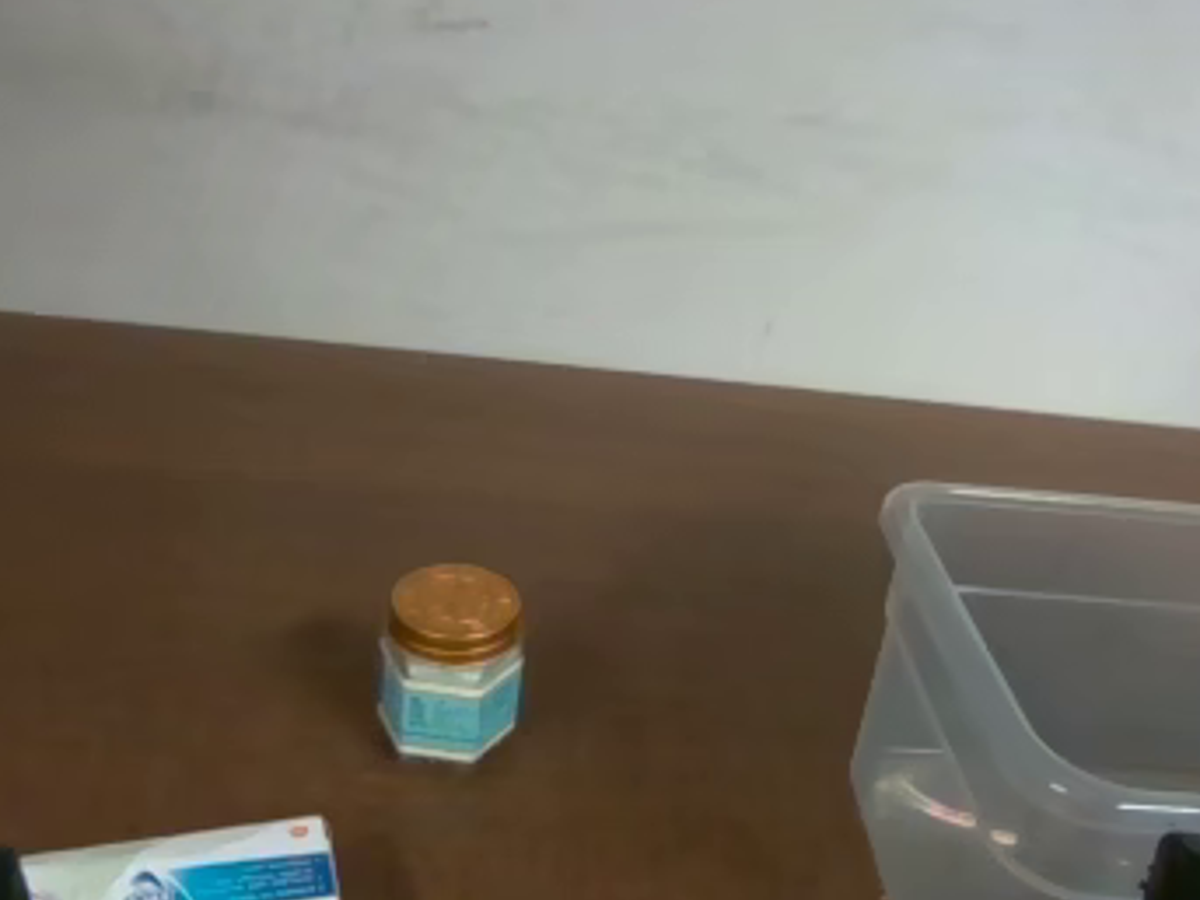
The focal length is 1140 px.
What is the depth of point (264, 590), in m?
0.420
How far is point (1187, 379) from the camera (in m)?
0.660
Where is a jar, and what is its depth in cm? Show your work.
Pixel: (449, 649)
Edge pixels: (453, 565), (453, 758)
Size in pixels = 758 - 565 = 193 px
Physical size: about 5.9 cm
Distance = focal length * physical size / size in pixels = 1140 * 5.9 / 193 = 34.8 cm
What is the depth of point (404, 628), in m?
0.336
